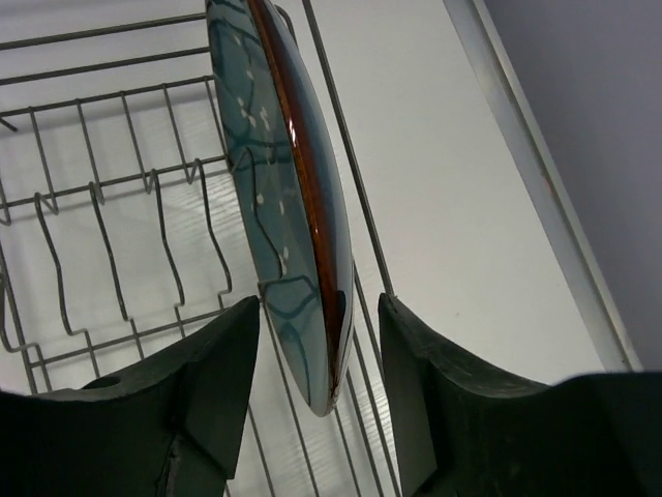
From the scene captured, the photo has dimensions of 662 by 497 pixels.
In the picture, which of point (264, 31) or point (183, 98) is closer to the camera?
point (264, 31)

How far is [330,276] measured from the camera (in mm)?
102

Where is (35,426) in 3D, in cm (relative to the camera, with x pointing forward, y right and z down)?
(4.2, -3.1, 1.8)

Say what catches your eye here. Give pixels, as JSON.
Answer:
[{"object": "round glossy blue-teal plate", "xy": [284, 207]}]

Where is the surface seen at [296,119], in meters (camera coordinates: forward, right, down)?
(0.096, -0.009, -0.031)

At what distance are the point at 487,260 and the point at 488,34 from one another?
0.688ft

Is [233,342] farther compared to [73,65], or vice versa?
[73,65]

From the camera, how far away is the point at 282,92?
9.7 centimetres

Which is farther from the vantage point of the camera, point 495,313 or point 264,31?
point 495,313

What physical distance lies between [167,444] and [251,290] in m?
0.254

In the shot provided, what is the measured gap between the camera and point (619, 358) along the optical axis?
38.1 cm

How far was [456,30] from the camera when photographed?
370 mm

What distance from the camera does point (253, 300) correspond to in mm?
140

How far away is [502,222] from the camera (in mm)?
363

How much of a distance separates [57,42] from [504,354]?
0.437m

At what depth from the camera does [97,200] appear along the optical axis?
0.990 ft

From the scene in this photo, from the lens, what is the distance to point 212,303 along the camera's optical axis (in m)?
0.312

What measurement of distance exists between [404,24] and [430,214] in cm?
16.9
